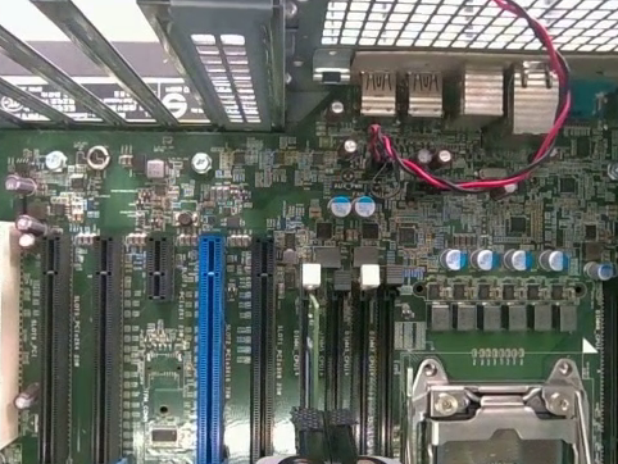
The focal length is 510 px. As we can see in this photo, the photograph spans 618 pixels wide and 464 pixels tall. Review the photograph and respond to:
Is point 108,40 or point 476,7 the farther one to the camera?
point 476,7

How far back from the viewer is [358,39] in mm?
166

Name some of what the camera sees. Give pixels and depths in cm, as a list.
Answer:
- motherboard (275, 309): 20.5 cm

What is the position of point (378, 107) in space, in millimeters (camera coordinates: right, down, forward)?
(27, -48, 193)

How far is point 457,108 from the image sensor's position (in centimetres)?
19.0

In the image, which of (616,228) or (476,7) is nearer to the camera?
(476,7)

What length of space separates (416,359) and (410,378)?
13 mm

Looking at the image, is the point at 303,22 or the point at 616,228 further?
the point at 616,228

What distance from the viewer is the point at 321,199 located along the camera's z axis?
20.8 cm

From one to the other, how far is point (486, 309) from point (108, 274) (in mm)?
150

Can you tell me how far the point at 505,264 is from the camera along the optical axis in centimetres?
20.9

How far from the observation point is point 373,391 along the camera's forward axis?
0.204 metres

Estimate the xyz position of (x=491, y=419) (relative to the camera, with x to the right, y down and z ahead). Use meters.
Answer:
(0.073, 0.075, 0.201)

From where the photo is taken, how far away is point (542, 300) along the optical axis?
8.29 inches

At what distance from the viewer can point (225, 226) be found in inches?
8.08

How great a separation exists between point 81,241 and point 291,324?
0.301 ft

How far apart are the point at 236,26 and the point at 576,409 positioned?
0.198 m

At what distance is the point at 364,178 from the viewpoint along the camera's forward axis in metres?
0.208
